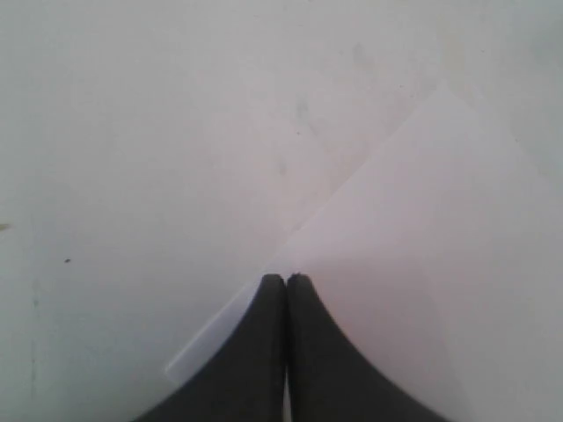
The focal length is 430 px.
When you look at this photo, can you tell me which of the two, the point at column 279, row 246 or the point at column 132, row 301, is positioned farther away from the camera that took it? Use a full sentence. Checking the point at column 279, row 246 against the point at column 132, row 301, the farther from the camera turns out to be the point at column 279, row 246.
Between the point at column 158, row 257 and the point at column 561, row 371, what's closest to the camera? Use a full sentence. In the comparison between the point at column 158, row 257 and the point at column 561, row 371, the closer to the camera is the point at column 158, row 257.
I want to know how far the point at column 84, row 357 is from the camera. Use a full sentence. The depth of the point at column 84, row 357 is 102 mm.
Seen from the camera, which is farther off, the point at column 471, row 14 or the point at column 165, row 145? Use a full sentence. In this photo, of the point at column 471, row 14 and the point at column 165, row 145, the more distant one is the point at column 471, row 14.
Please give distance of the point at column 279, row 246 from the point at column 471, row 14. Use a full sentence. In the real scene, the point at column 279, row 246 and the point at column 471, row 14 are separated by 227 mm, point to point.
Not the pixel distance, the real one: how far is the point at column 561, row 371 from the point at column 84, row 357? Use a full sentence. Measured point to point, the point at column 561, row 371 and the point at column 84, row 357 are 198 mm apart.
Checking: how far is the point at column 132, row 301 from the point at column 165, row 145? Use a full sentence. The point at column 132, row 301 and the point at column 165, row 145 are 48 mm apart.
